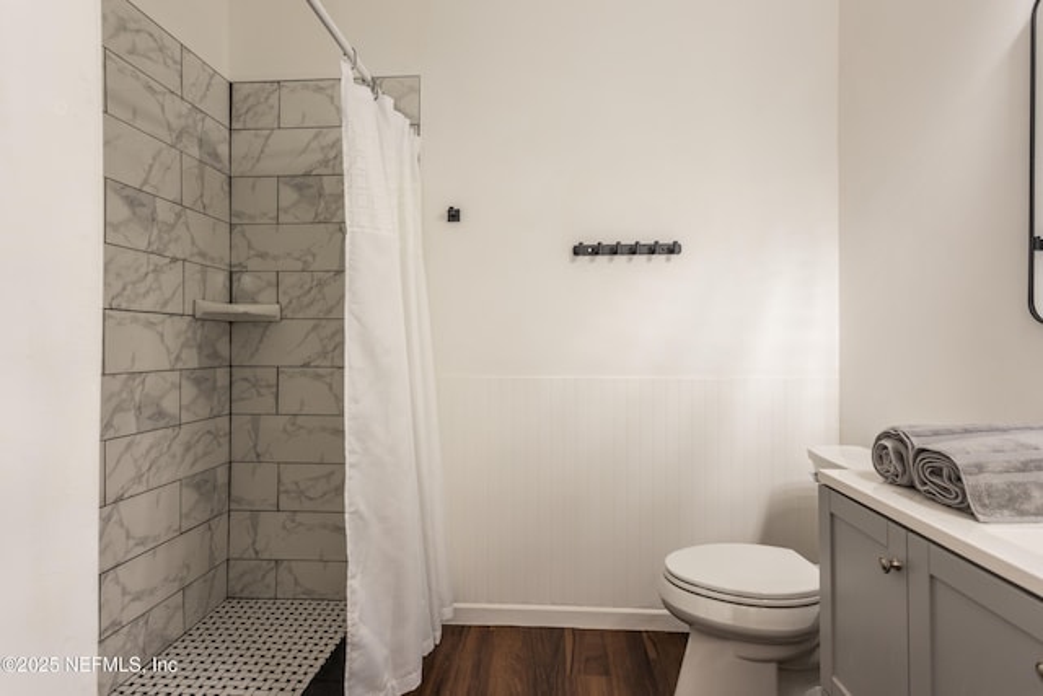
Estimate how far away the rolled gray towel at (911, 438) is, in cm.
112.6
